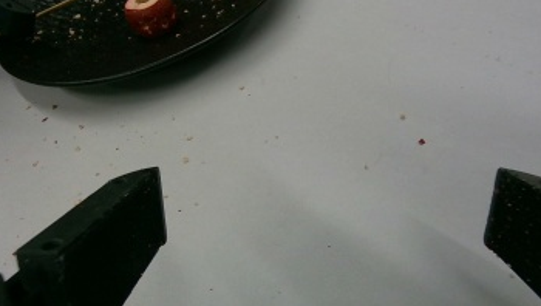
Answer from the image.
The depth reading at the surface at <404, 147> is 0.138 metres.
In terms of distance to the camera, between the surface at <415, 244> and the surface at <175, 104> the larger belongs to the surface at <175, 104>.
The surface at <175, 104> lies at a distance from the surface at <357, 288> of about 0.132 metres.
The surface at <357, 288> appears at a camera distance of 0.112 metres.
